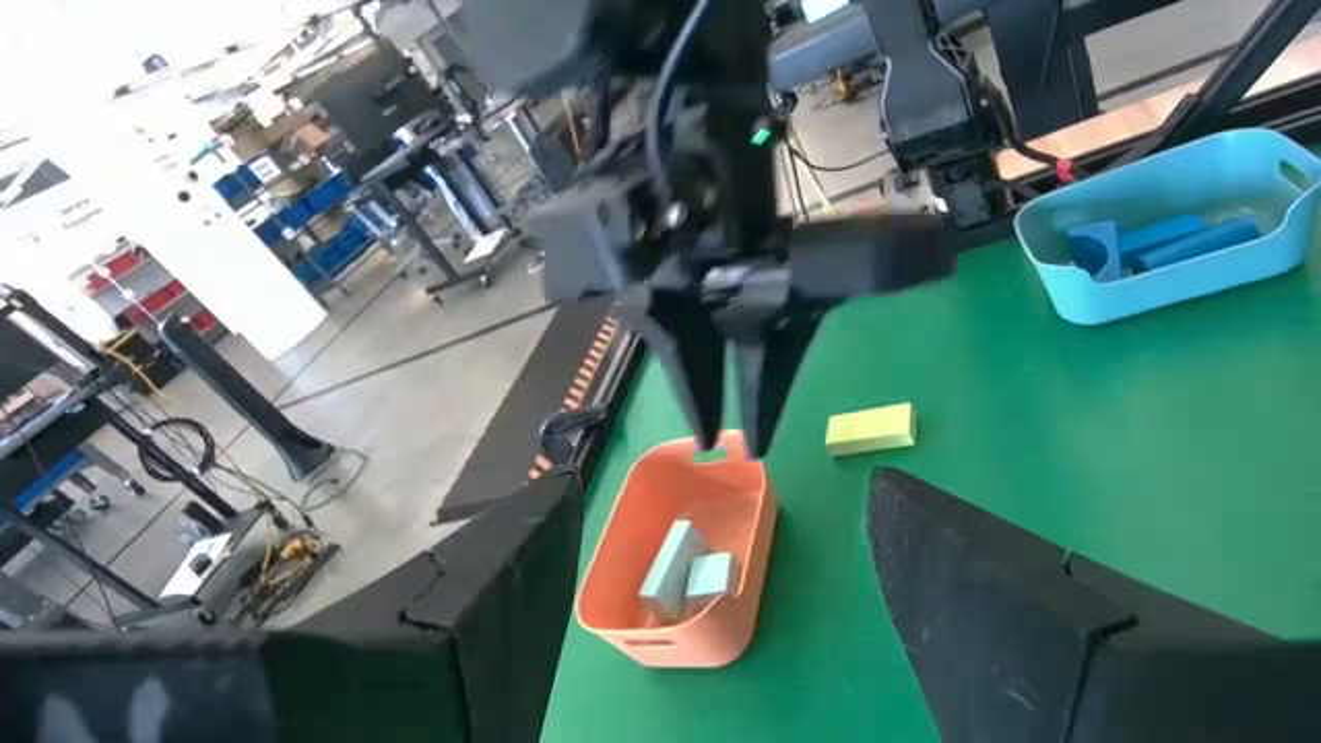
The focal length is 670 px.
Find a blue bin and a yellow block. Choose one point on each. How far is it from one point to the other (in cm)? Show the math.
Blue bin: pixel (1241, 174), depth ≈ 45.1 cm
Yellow block: pixel (874, 430), depth ≈ 46.8 cm
Gap across the image ≈ 30.4 cm
Depth gap = 46.8 − 45.1 = 1.7 cm
Total distance = √(gap across the image² + depth gap²) = √(30.4² + 1.7²) = 30.4 cm
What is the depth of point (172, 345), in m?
3.309
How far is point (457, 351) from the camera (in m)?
3.994
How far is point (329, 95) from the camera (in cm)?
381.1
